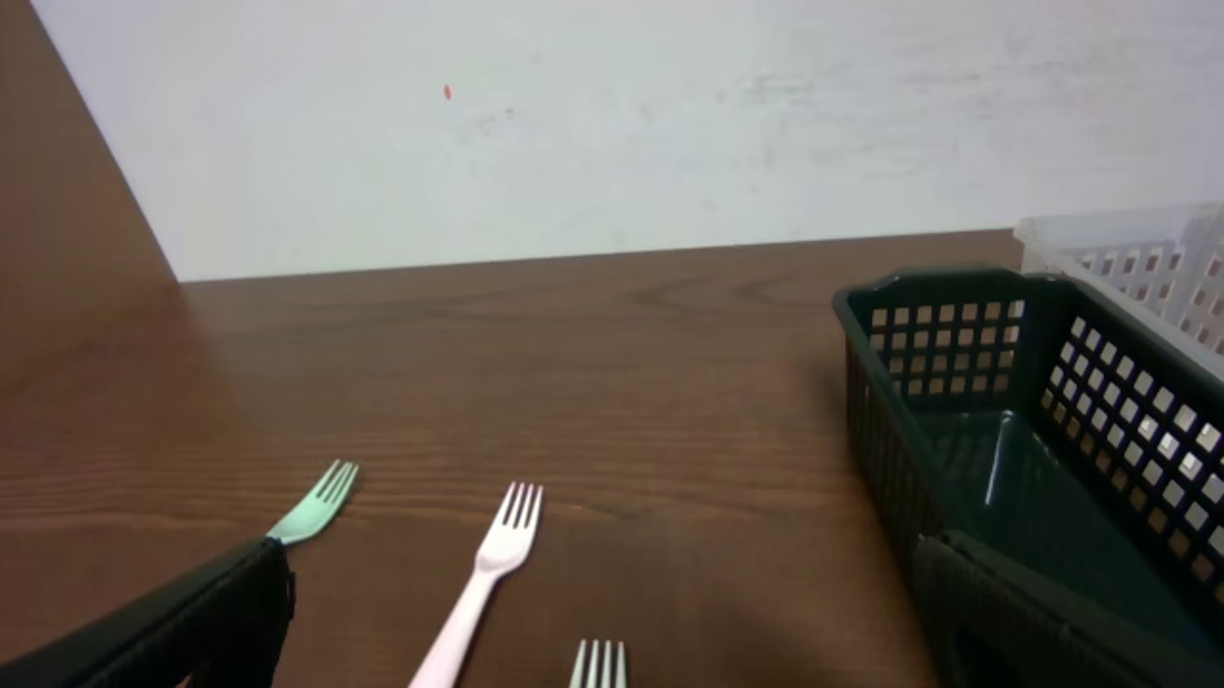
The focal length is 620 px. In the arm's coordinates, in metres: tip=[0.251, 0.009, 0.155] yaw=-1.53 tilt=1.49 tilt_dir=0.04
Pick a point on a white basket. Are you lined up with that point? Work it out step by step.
White basket: at (1144, 255)
Going straight down, the gripper lands: below the image
Gap right in the image ≈ 0.314 m
Gap up in the image ≈ 0.282 m
Image right, in the arm's axes = (cos(yaw), sin(yaw)) = (cos(-1.53), sin(-1.53)) = (0.041, -0.999)
Image up, in the arm's axes = (-sin(yaw), cos(yaw)) = (0.999, 0.041)
Move = gap right × image right + gap up × image up = 0.314 × (0.041, -0.999) + 0.282 × (0.999, 0.041) = (0.295, -0.302) m
New position = tip + move = (0.251, 0.009) + (0.295, -0.302) = (0.546, -0.293) m
Distance to move = √(0.295² + (-0.302)²) = 0.422 m
Lined up (within 0.02 m)? 0.422 ≥ 0.02, so no
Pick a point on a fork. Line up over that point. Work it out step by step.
Fork: at (503, 551)
Going straight down, the gripper lands: below the image
Gap right in the image ≈ -0.070 m
Gap up in the image ≈ 0.149 m
Image right, in the arm's axes = (cos(yaw), sin(yaw)) = (cos(-1.53), sin(-1.53)) = (0.041, -0.999)
Image up, in the arm's axes = (-sin(yaw), cos(yaw)) = (0.999, 0.041)
Move = gap right × image right + gap up × image up = -0.070 × (0.041, -0.999) + 0.149 × (0.999, 0.041) = (0.146, 0.076) m
New position = tip + move = (0.251, 0.009) + (0.146, 0.076) = (0.397, 0.085) m
Distance to move = √(0.146² + 0.076²) = 0.165 m
Lined up to begin with (within 0.02 m)? 0.165 ≥ 0.02, so no
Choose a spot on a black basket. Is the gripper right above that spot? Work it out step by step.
Black basket: at (1035, 413)
Going straight down, the gripper lands: below the image
Gap right in the image ≈ 0.224 m
Gap up in the image ≈ 0.212 m
Image right, in the arm's axes = (cos(yaw), sin(yaw)) = (cos(-1.53), sin(-1.53)) = (0.041, -0.999)
Image up, in the arm's axes = (-sin(yaw), cos(yaw)) = (0.999, 0.041)
Move = gap right × image right + gap up × image up = 0.224 × (0.041, -0.999) + 0.212 × (0.999, 0.041) = (0.221, -0.215) m
New position = tip + move = (0.251, 0.009) + (0.221, -0.215) = (0.472, -0.206) m
Distance to move = √(0.221² + (-0.215)²) = 0.308 m
Lined up (within 0.02 m)? 0.308 ≥ 0.02, so no
